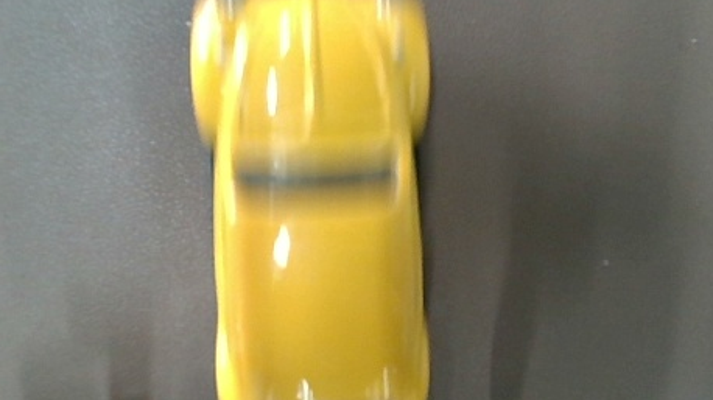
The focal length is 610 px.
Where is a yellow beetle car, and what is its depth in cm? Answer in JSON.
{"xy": [309, 56], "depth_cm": 10.9}
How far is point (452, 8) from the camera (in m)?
0.136
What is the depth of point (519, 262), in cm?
14.7
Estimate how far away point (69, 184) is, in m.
0.135
